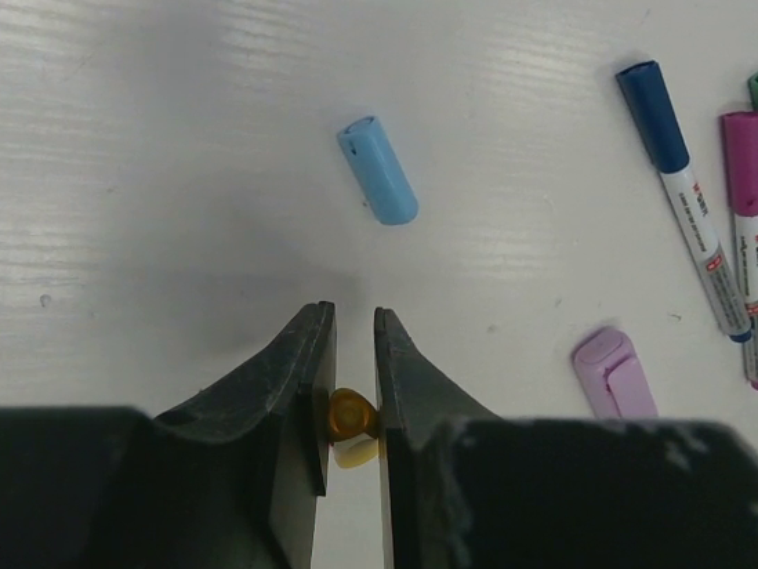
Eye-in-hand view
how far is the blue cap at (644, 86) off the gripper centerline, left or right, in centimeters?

9 cm to the right

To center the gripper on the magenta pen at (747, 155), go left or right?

right

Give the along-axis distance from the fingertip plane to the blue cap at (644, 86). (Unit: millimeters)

about 67 mm

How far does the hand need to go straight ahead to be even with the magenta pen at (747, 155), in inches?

about 3 in

